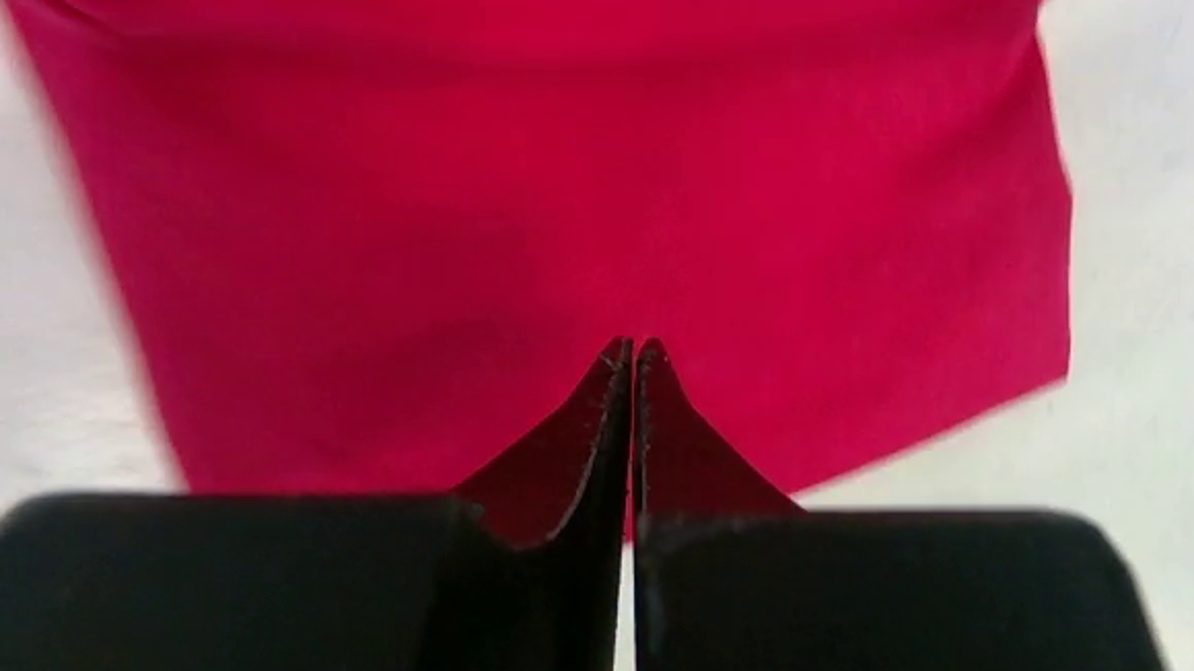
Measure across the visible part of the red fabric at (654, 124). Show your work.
True size: about 24.6 cm
Edge pixels: (62, 124), (1050, 124)
Size in pixels = 1050 - 62 = 988 px
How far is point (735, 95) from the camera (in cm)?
19.3
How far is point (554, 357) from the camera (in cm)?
19.1
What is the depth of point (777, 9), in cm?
18.9
